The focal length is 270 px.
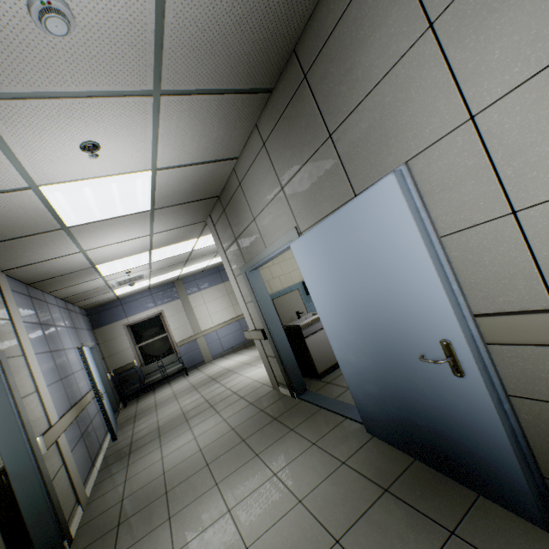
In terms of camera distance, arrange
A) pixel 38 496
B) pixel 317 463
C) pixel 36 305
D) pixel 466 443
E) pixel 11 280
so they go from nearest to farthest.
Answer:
pixel 466 443 < pixel 317 463 < pixel 38 496 < pixel 11 280 < pixel 36 305

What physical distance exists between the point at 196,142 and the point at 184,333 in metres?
8.61

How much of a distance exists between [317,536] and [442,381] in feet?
4.57

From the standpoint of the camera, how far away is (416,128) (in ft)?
4.97

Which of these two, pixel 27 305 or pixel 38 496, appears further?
pixel 27 305

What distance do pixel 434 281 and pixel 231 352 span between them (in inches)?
393

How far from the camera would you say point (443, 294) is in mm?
1457

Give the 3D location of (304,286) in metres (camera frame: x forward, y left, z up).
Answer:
(5.34, -0.58, -0.23)

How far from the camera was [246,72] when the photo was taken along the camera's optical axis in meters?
2.07

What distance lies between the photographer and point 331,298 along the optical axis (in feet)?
8.02

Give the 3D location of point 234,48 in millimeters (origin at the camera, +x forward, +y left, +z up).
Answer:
(1833, 266, 1509)

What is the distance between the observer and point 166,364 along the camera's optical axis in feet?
31.5

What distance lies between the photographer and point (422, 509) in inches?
71.0

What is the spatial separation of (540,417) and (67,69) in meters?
3.22

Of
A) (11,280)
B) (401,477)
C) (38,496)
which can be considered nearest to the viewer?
(401,477)

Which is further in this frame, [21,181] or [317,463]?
[317,463]

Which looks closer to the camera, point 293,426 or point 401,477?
point 401,477

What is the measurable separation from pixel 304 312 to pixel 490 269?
393cm

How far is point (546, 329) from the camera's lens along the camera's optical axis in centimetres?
128

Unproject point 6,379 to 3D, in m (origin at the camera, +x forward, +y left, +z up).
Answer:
(2.91, 2.84, -1.11)

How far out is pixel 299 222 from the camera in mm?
2699

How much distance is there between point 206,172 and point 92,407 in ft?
17.7

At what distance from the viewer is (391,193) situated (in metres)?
1.53
